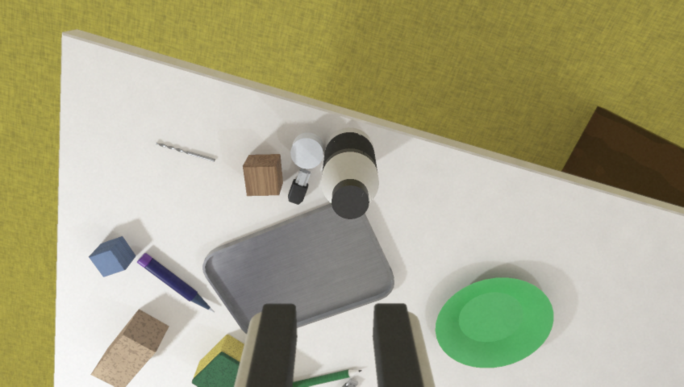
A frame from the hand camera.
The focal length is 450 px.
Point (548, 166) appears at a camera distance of 1.330 meters.
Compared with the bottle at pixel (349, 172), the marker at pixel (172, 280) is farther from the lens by 0.153 meters.
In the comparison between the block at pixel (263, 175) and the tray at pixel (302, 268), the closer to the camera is the block.
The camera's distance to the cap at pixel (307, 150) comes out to 0.441 meters.
